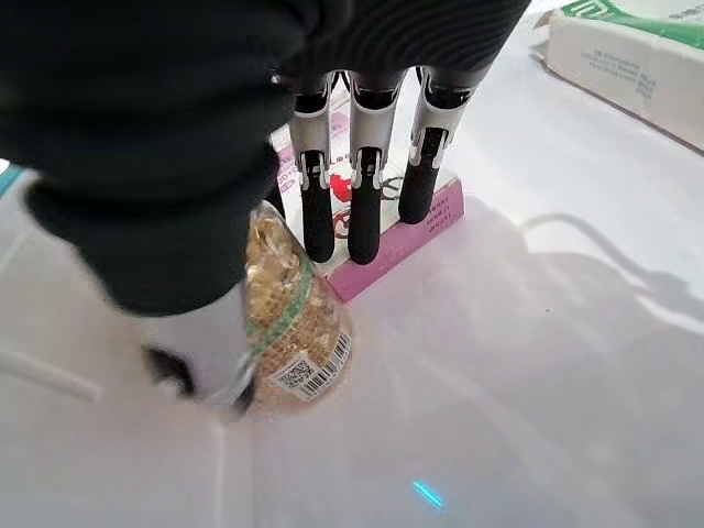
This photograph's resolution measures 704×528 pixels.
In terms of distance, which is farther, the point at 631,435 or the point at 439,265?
the point at 439,265

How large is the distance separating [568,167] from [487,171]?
0.098 feet

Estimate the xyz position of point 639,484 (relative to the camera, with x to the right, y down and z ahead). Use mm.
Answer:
(69, 51, 79)

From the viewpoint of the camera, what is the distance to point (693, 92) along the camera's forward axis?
0.114 meters

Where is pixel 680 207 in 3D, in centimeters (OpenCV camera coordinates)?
(11.0, -2.0, 11.1)

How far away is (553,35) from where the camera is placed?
0.162 metres

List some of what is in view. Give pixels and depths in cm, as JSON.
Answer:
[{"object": "pink-edged box", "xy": [397, 235], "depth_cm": 12.9}]

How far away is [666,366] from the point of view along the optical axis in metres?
0.089

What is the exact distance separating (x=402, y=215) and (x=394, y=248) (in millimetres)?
15

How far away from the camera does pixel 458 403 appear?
0.101 metres

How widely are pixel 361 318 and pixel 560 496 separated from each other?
0.075 meters

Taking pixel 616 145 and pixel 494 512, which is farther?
pixel 616 145

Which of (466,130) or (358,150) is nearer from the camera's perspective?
(358,150)

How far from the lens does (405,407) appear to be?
0.106 m

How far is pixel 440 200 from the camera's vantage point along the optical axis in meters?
0.130

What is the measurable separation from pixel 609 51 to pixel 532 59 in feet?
0.167

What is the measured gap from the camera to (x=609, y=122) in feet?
0.466

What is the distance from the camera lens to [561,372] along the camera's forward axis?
0.097 metres
